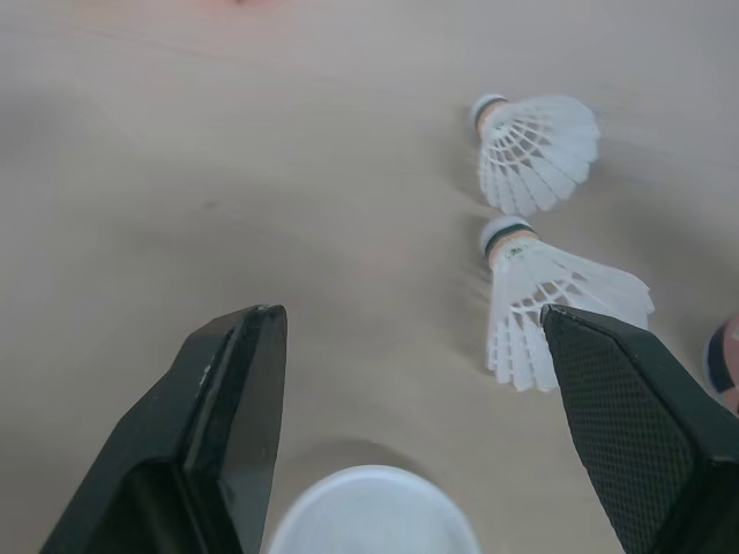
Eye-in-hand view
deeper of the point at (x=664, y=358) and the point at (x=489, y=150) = point at (x=489, y=150)
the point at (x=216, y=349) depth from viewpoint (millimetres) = 70
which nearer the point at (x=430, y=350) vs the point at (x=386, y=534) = point at (x=386, y=534)
